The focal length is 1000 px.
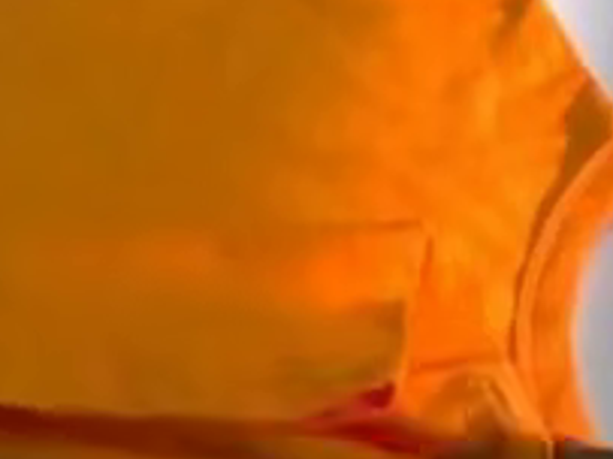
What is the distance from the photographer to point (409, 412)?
10.42 inches

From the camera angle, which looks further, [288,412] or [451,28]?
[451,28]

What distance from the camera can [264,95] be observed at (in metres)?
0.369

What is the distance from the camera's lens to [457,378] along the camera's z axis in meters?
0.271

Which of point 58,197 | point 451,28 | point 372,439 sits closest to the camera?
point 372,439

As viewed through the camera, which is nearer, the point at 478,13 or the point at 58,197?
the point at 58,197

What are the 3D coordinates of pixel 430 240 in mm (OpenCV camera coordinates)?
(39, 3, 307)

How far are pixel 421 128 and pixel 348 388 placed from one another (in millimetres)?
119

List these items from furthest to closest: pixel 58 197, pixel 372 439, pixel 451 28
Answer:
pixel 451 28, pixel 58 197, pixel 372 439

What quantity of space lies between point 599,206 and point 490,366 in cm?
8.4

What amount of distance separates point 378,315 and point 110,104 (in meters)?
0.138

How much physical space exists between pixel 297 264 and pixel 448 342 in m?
0.052

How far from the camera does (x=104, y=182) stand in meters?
0.335

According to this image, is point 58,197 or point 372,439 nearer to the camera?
point 372,439

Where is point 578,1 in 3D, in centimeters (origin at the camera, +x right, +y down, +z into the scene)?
(12.5, -10.5, 44.7)

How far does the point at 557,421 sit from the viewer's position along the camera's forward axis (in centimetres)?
27.3

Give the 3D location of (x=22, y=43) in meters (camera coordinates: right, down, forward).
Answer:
(-0.102, -0.068, 0.391)

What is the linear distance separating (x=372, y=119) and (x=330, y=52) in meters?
0.043

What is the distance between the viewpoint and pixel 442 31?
40.4 centimetres

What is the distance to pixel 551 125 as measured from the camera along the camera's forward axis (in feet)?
1.188

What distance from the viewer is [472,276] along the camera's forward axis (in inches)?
11.83

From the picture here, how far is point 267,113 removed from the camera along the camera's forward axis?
0.361 meters

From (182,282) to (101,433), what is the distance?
2.10 inches
